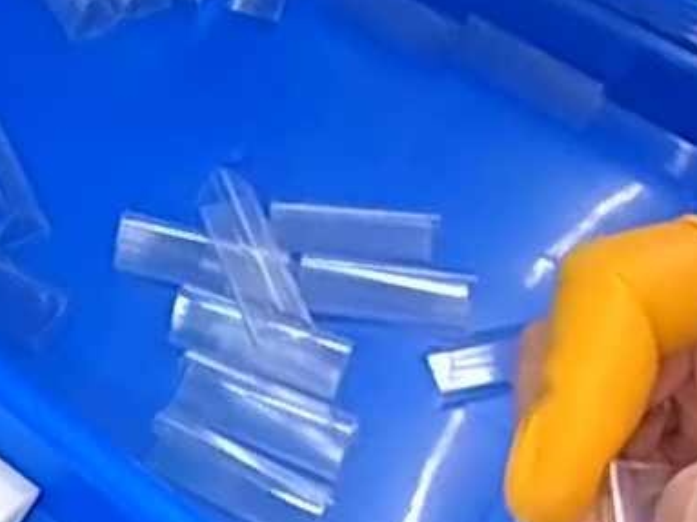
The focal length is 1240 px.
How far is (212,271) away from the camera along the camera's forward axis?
1.260ft

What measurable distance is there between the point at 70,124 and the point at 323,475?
0.18m

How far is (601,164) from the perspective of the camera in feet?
1.50

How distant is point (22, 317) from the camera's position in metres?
0.37

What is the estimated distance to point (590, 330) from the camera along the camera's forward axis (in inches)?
7.86

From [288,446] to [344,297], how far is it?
0.176ft

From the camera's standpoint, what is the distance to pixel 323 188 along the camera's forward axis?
0.48 metres

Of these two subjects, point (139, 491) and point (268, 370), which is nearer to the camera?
point (139, 491)

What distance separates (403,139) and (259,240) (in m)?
0.11

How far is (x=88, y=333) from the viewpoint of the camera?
14.77 inches

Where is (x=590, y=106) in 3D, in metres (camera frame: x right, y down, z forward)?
(0.084, -0.055, 0.450)

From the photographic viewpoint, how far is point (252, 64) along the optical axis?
471mm

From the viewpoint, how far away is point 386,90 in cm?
46.9

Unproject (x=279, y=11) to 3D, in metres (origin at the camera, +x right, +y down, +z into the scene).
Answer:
(-0.026, -0.095, 0.468)

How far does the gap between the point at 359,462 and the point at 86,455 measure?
8.1 cm

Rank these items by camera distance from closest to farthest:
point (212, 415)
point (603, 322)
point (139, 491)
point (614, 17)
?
point (603, 322)
point (139, 491)
point (212, 415)
point (614, 17)

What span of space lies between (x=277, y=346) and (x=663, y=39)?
17.8 cm

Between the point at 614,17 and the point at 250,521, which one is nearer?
the point at 250,521

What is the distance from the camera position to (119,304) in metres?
0.38

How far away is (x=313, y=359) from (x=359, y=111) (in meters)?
0.13

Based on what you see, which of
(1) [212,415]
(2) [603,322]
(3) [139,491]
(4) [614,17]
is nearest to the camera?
(2) [603,322]

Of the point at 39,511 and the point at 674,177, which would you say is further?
the point at 674,177

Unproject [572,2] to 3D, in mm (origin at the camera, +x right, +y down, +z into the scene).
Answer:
(78, -92, 450)
